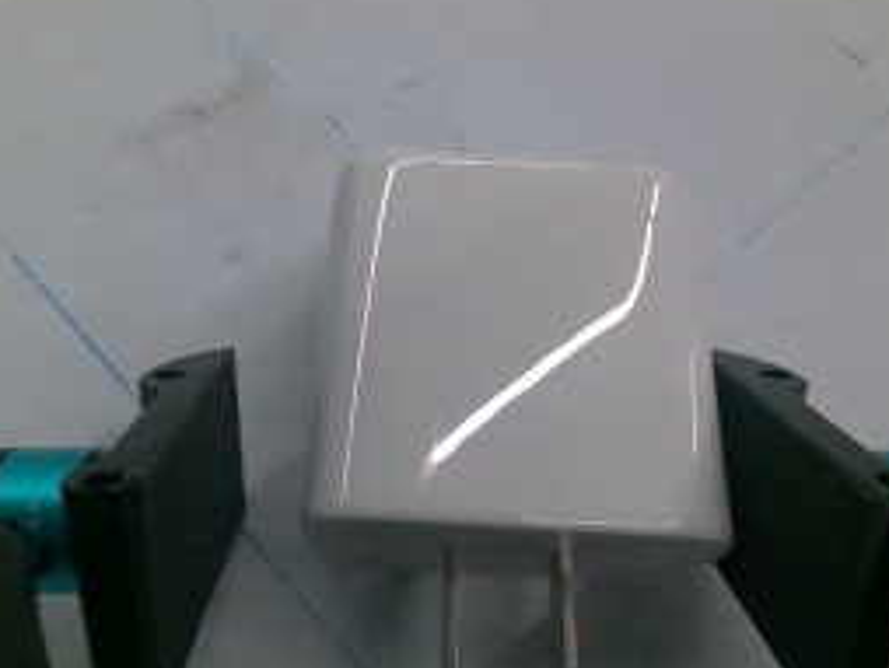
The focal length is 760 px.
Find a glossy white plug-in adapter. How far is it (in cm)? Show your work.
Location: (516, 431)
Endpoints: (321, 415), (716, 437)
Size in pixels = sqrt((716 - 321)^2 + (437 - 415)^2) = 396 px
True size ≈ 4.2 cm
Depth = focal length * true size / size in pixels = 760 * 4.2 / 396 = 8.1 cm
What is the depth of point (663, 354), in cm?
8.2
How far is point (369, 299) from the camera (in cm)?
8.2
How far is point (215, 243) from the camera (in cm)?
12.4
